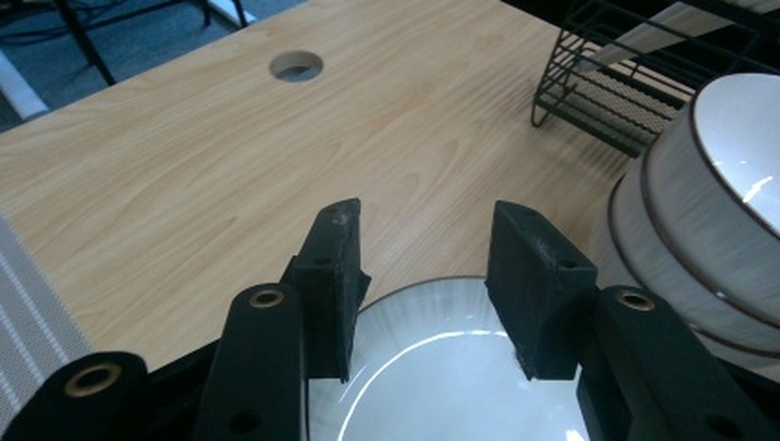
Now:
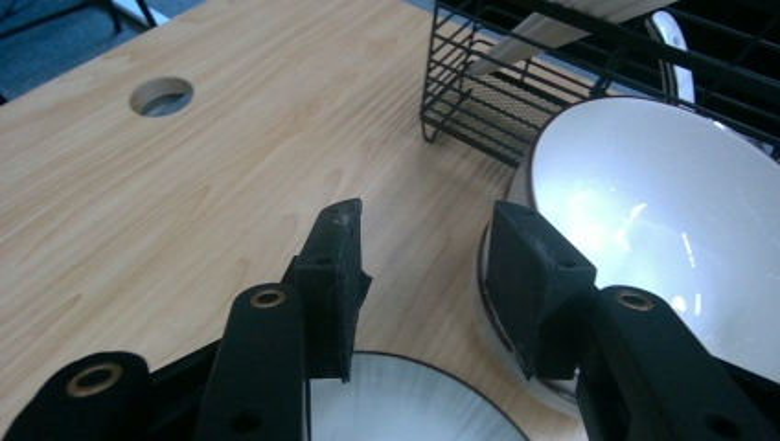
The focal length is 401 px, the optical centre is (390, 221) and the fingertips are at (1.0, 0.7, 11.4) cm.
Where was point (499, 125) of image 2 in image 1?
[601, 118]
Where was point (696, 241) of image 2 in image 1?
out of view
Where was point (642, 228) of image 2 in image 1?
[766, 202]
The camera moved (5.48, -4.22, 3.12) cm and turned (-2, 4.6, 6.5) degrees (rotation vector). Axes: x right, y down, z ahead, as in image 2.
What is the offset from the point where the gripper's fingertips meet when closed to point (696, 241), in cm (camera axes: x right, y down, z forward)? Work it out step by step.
Same point in image 1: out of view, so can't triangulate
Depth: about 17.0 cm
Right of the camera = (x - centre x) * depth / focal length = (696 - 390) * 17.0 / 401 = 13.0 cm
Down from the camera = (y - centre y) * depth / focal length = (241 - 221) * 17.0 / 401 = 0.8 cm
From the fingertips = (right, down, depth) - fingertips = (13.0, 0.8, 17.0) - (1.0, 0.7, 11.4) = (12.0, 0.1, 5.6) cm
Would the fingertips close on that exact spot? no
